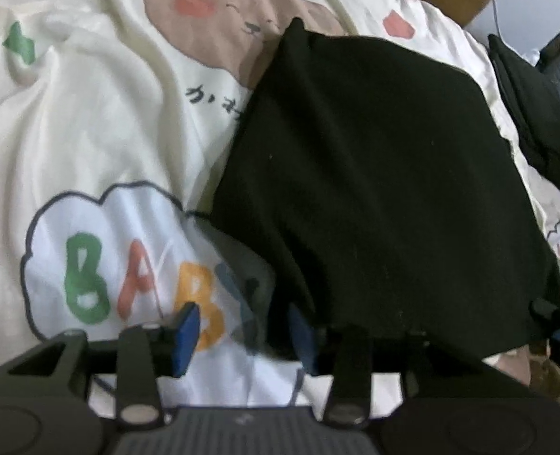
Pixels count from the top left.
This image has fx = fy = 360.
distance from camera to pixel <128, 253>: 17.2 centimetres
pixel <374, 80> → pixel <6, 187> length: 27.4 centimetres
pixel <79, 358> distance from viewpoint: 7.4 centimetres
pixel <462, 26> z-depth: 53.8 centimetres
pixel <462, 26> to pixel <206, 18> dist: 54.4 centimetres
